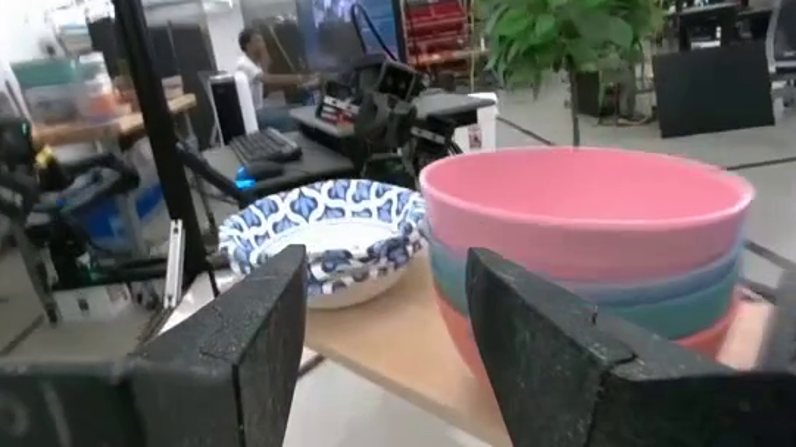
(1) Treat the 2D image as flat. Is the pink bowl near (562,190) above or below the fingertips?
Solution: The pink bowl near (562,190) appears above the fingertips in the 2D image.
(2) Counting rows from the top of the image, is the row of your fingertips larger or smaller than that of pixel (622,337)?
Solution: The row number is smaller for the fingertips.
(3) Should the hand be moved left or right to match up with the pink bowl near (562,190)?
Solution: Compared with the jaws, the pink bowl near (562,190) is off to the right.
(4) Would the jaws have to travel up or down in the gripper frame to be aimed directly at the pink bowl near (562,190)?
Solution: To aim directly at the pink bowl near (562,190), the end effector must shift, in its own frame, down.
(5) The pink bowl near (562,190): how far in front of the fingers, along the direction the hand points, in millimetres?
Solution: Along the gripper's pointing direction, the pink bowl near (562,190) lies ahead of the fingertips by 201 mm.
